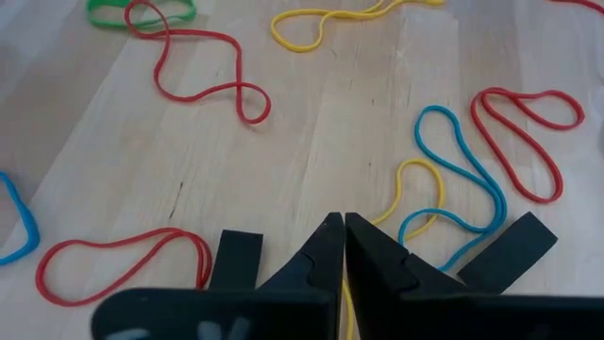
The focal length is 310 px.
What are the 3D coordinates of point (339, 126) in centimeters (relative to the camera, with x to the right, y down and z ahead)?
(2.2, -3.0, 19.5)

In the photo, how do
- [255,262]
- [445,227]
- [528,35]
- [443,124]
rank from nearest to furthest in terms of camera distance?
[255,262] < [445,227] < [443,124] < [528,35]

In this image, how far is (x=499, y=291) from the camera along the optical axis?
15.0 cm

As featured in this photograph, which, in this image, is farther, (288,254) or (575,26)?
(575,26)

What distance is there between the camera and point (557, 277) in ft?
0.547

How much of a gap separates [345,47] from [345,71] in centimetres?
2.2

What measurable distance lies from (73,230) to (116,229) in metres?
0.022

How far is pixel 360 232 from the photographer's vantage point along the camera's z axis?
0.087 meters

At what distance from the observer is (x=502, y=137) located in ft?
0.661

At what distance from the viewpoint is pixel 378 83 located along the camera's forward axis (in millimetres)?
212

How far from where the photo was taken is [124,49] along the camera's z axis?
0.207 m

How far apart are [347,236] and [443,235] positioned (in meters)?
0.107

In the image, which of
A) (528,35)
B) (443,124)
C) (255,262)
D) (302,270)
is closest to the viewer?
(302,270)

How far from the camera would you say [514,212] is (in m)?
0.181

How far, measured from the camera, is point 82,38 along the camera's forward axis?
0.684ft

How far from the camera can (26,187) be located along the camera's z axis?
0.164 m

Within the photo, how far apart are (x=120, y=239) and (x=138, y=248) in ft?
0.037

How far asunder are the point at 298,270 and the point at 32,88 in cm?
22.3

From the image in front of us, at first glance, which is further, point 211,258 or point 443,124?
point 443,124

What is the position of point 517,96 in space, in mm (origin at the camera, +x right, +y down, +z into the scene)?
(151, -54, 215)

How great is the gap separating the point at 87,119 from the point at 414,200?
0.202 metres

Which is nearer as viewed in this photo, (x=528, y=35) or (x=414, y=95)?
(x=414, y=95)

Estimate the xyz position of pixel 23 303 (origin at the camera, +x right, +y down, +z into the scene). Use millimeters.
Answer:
(-132, 61, 142)
